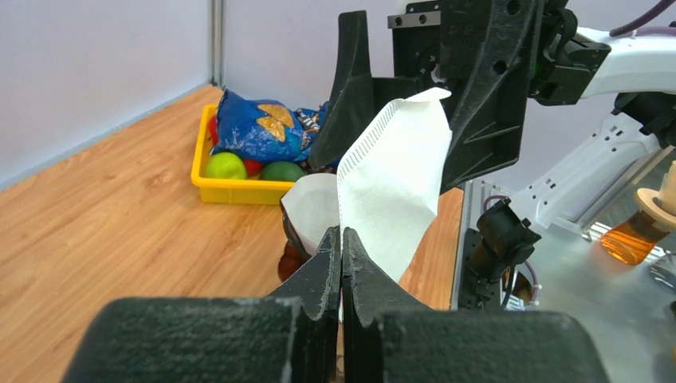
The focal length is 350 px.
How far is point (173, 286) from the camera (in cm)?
47.7
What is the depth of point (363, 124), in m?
0.28
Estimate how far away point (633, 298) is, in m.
0.69
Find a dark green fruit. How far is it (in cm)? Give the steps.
Position in the image: (282, 171)
Endpoints: (262, 170), (304, 172)
Apparent span = sqrt((304 - 262)^2 + (172 - 170)^2) = 42 px
Real span: about 7.5 cm
Distance from the camera = focal length * real span / apparent span = 350 * 7.5 / 42 = 62.5 cm
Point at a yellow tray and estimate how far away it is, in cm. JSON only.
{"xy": [254, 191], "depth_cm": 59.5}
